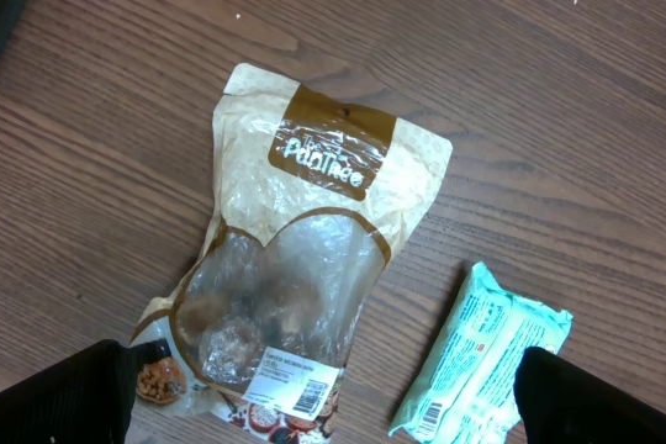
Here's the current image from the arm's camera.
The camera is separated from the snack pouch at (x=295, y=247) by 10 inches.
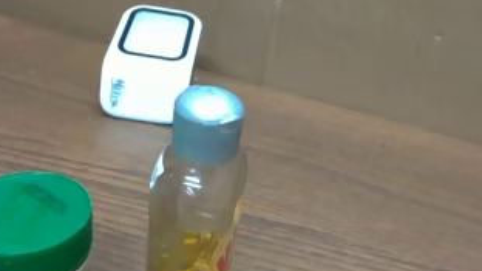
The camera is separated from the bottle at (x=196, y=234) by 9 inches.
